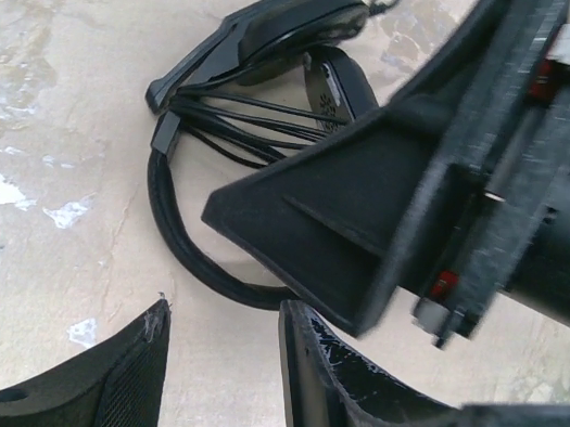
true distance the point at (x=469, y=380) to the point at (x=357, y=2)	29.5 cm
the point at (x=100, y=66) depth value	28.2 cm
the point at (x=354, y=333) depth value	13.0 cm
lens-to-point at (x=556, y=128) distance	12.1 cm
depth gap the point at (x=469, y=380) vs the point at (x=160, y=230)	9.5 cm
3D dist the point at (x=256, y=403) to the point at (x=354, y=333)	19.6 cm
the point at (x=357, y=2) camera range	27.4 cm
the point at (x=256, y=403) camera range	29.9 cm
